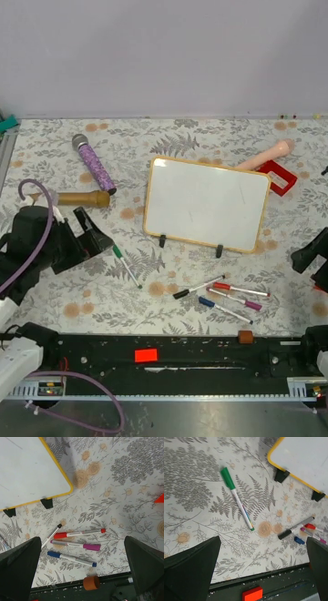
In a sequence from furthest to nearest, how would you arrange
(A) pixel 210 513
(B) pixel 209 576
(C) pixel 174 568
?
(A) pixel 210 513 → (B) pixel 209 576 → (C) pixel 174 568

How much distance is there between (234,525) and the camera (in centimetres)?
31.2

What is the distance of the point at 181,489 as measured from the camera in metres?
0.257

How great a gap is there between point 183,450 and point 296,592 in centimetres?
48.0

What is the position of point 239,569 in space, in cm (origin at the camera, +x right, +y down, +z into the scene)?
(-1.5, 11.4, 33.6)

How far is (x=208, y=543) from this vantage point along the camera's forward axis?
0.122 m

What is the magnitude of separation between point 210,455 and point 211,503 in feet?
0.277

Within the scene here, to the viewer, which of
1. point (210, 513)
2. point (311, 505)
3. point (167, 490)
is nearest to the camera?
point (167, 490)

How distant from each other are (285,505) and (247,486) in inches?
4.67

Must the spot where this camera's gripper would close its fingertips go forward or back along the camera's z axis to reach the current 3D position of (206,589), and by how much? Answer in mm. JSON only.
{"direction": "back", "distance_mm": 32}

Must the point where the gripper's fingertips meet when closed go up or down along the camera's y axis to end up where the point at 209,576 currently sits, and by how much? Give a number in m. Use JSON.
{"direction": "down", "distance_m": 0.026}

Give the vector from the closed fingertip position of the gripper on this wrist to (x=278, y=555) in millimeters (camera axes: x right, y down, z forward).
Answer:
(69, 78, 238)

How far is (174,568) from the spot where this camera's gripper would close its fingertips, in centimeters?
8.8

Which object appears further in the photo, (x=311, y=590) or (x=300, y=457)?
(x=311, y=590)

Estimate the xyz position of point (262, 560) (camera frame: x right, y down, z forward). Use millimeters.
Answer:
(41, 103, 364)

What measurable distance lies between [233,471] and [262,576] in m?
0.264

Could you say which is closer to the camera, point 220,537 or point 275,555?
point 220,537

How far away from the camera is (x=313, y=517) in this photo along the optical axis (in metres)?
0.422

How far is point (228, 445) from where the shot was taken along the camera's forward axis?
0.914 ft

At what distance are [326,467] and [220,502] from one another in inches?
9.86

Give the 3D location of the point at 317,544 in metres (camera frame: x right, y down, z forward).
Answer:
(0.057, 0.020, 0.111)

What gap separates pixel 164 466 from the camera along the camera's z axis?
24.1 centimetres

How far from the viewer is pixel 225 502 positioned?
29.5 cm

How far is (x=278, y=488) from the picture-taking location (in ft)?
1.147

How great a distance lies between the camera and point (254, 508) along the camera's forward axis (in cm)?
32.8

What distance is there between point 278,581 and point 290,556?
0.077 m

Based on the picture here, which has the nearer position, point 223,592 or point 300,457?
point 300,457
